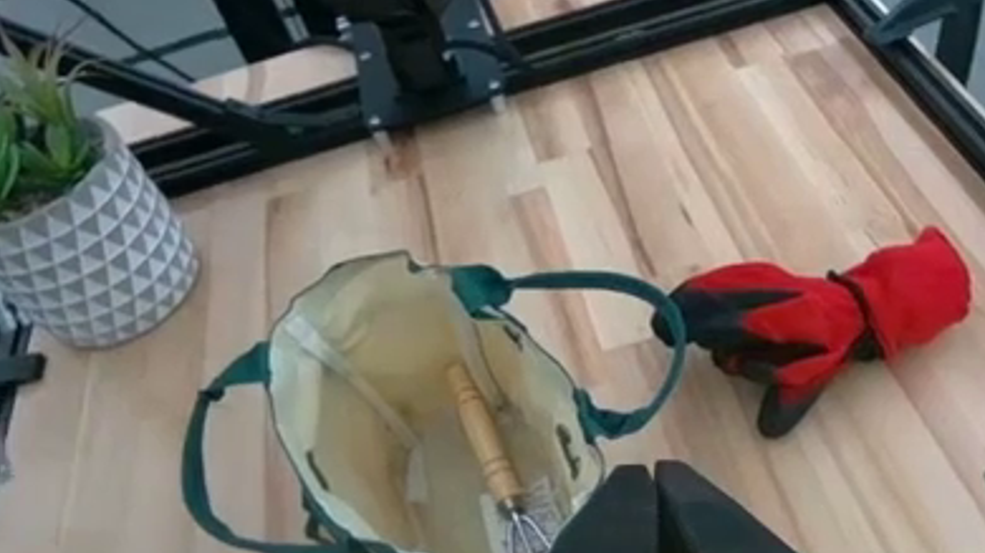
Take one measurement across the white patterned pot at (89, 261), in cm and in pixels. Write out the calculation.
Physical size ≈ 12.7 cm
Edges: (23, 311), (163, 194)
Apparent size = √((163 − 23)² + (311 − 194)²) = 182 px
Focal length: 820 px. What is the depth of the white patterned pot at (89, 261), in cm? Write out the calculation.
Depth = focal length × physical size / apparent size = 820 × 12.7 / 182 = 57.2 cm
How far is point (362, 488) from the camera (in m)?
0.430
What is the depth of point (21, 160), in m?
0.531
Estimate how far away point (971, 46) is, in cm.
68.2
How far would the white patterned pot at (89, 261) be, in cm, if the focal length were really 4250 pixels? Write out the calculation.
Depth = focal length × physical size / apparent size = 4250 × 12.7 / 182 = 296.6 cm
